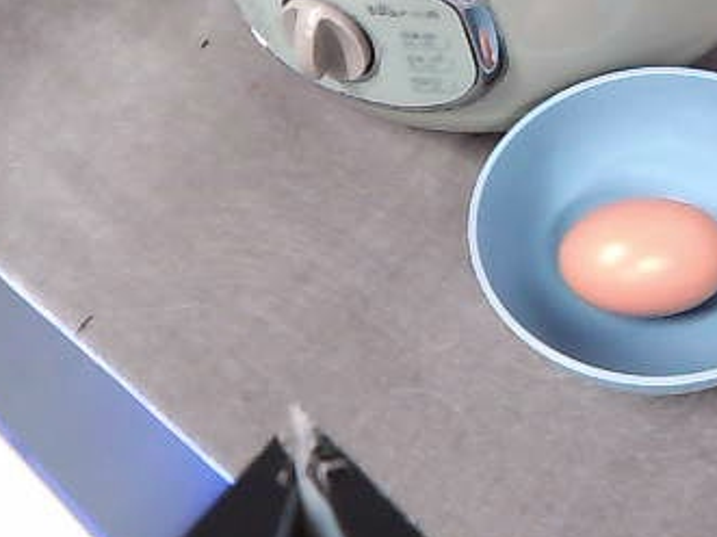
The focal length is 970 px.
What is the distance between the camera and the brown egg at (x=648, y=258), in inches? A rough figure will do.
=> About 14 inches.
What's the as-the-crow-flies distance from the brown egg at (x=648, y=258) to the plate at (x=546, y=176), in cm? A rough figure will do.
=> They're about 5 centimetres apart.
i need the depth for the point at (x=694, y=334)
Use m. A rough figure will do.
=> Somewhere near 0.36 metres.
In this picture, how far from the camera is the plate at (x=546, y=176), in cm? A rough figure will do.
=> Looks like 38 centimetres.
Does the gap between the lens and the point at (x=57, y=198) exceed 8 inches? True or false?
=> True
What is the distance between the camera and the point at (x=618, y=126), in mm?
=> 375 millimetres or so.
